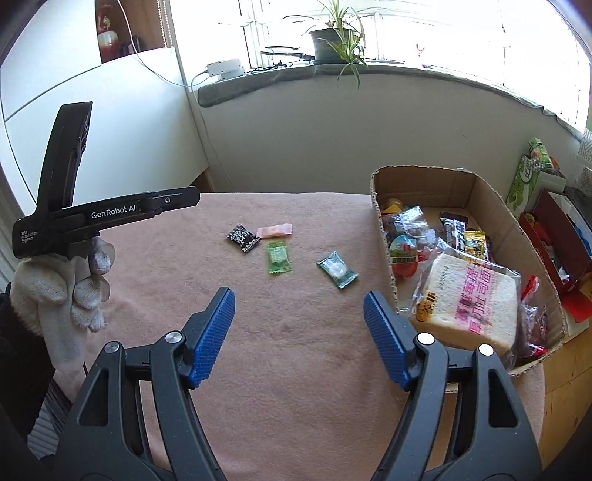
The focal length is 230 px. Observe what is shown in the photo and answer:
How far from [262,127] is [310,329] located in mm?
655

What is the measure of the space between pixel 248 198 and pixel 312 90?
0.414m

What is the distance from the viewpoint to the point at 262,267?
0.866 ft

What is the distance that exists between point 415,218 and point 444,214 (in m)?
0.066

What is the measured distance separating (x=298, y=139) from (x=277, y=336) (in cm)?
61.9

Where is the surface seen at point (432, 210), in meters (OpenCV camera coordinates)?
(0.194, -0.033, 0.287)

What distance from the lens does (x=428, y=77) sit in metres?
0.439

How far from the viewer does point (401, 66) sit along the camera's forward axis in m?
0.448

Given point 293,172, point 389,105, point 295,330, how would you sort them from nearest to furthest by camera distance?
point 295,330 < point 389,105 < point 293,172

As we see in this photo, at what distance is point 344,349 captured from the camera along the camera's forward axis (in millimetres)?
179

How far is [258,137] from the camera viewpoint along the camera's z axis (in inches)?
27.62

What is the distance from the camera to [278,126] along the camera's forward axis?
0.662 m

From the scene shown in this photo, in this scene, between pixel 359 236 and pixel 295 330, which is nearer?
pixel 295 330

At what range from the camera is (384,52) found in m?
0.911

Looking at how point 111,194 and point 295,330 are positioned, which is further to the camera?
point 111,194

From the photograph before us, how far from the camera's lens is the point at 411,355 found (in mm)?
65

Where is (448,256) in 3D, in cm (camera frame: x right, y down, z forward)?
(13.3, 2.0, 16.8)

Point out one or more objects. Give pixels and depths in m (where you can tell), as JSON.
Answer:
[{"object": "green package", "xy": [529, 178]}, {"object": "cardboard box", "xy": [385, 237]}, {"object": "pink cloth", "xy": [296, 370], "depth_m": 0.169}]
